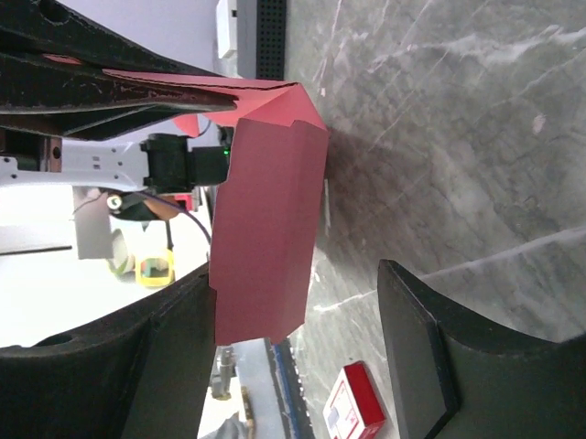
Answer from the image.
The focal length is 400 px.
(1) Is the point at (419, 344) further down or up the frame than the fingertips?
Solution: down
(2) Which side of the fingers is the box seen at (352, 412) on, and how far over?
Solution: 0.026 metres to the right
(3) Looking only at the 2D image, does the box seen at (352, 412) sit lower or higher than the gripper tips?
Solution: lower
